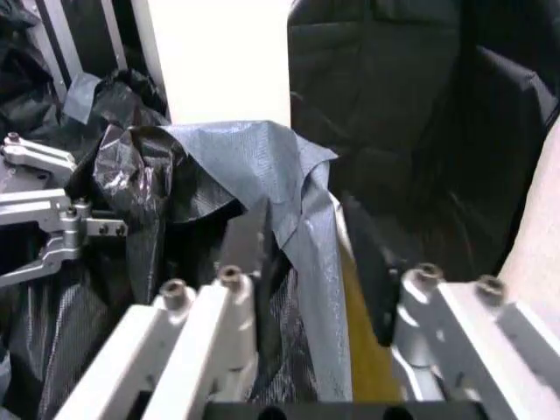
**the depth at pixel (541, 209)? Tell me briefly.**
Around 0.301 metres.

**the depth at pixel (497, 122)? Tell me briefly.**
Around 0.249 metres.

**the depth at pixel (86, 108)? Tell me briefly.**
Around 0.824 metres.

**the depth at pixel (469, 181)? Tell me briefly.**
Around 0.292 metres.

**the depth at pixel (399, 206)? Tell me briefly.**
Around 0.407 metres.

